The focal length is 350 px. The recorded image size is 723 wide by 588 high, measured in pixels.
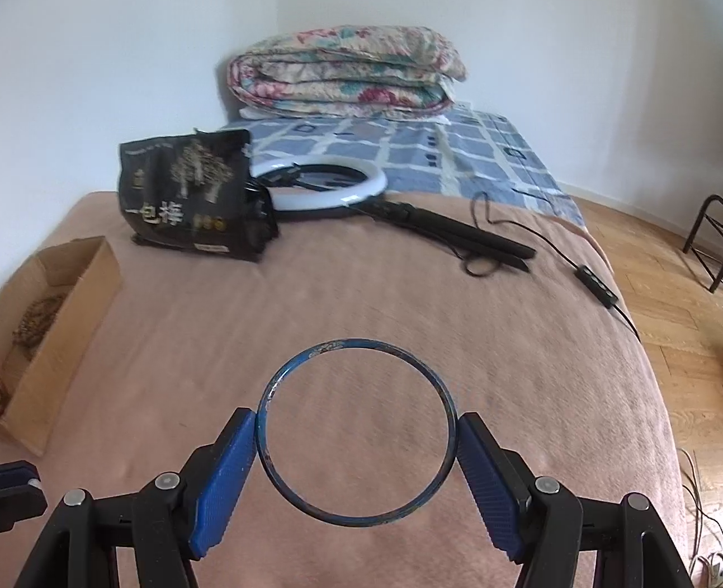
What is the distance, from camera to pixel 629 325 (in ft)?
1.06

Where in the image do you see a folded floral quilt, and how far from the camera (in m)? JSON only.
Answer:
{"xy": [344, 67], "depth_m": 0.894}

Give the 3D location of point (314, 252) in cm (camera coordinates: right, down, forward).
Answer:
(-5.5, -4.9, 40.0)

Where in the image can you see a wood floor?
(713, 358)

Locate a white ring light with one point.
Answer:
(327, 186)

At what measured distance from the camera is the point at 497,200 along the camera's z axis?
0.55m

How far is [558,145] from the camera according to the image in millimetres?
1294

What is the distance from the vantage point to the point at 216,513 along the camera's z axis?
70 mm

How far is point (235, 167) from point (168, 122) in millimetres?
693

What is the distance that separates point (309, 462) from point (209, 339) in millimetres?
153

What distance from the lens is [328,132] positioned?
0.83m

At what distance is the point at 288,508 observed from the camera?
0.19m

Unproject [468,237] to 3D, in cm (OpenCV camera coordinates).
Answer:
(12.8, -6.9, 39.5)

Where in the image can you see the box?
(70,292)

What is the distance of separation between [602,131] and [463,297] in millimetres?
1522

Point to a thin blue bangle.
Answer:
(356, 343)

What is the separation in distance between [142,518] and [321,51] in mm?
1115

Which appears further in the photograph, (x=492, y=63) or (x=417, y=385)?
(x=492, y=63)

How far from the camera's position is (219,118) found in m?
1.00

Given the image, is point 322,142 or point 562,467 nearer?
point 562,467

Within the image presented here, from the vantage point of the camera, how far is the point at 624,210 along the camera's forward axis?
4.501ft

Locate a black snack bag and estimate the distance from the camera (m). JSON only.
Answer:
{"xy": [182, 196], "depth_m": 0.368}

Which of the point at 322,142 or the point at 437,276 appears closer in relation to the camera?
the point at 437,276
